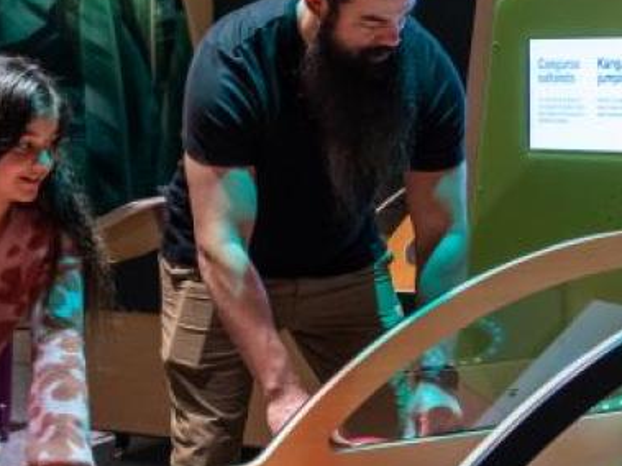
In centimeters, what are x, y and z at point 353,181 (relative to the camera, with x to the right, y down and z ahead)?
(8, -9, 296)

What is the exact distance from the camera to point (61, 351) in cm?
230

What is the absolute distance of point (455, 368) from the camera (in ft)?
9.65

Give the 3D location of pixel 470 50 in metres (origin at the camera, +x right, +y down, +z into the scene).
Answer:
(0.40, -0.46, 4.15)

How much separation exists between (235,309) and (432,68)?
1.93ft

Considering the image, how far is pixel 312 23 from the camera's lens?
2.83m

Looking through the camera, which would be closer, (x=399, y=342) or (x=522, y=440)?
(x=522, y=440)

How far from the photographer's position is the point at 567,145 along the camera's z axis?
360 cm

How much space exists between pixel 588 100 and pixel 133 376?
6.83 feet

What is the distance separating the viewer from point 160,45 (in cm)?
540

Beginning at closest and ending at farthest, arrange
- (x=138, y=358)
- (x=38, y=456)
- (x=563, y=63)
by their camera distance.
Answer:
(x=38, y=456), (x=563, y=63), (x=138, y=358)

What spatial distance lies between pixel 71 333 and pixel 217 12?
2.68 metres

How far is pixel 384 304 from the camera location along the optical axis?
315 cm

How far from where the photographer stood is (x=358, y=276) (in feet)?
10.2

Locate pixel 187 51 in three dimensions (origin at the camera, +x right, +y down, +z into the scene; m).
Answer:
(-0.41, -0.61, 5.47)

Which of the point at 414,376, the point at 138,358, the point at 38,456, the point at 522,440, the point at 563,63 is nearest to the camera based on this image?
the point at 522,440

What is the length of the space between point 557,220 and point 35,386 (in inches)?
63.9

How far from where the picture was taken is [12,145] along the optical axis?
2.23 m

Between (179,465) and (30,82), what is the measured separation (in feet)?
3.74

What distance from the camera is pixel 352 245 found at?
311 cm

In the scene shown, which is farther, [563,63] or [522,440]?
[563,63]

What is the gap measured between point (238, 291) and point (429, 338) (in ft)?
1.28

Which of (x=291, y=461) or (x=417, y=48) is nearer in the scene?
(x=291, y=461)
